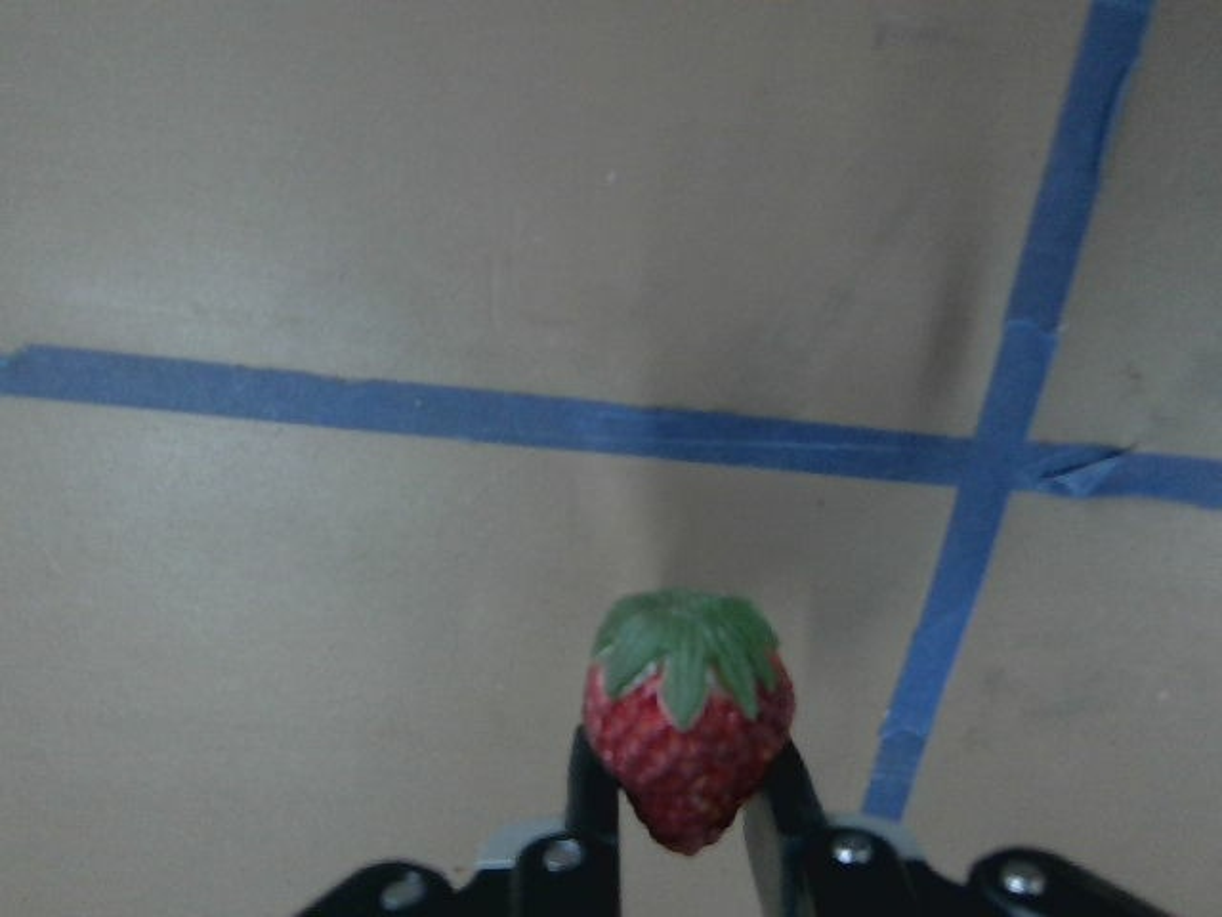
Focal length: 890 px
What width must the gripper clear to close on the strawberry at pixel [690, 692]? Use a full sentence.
To fit around the strawberry at pixel [690, 692], the fingers should spread 3.3 centimetres.
